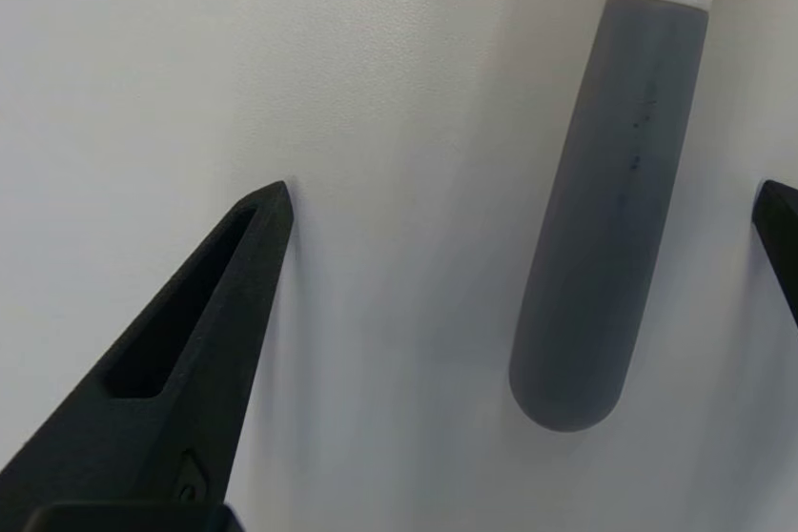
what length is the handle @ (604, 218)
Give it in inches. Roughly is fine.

3 inches end to end.

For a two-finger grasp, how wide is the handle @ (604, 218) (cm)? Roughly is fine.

Around 2 centimetres across.

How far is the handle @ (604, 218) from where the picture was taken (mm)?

108 millimetres, roughly.

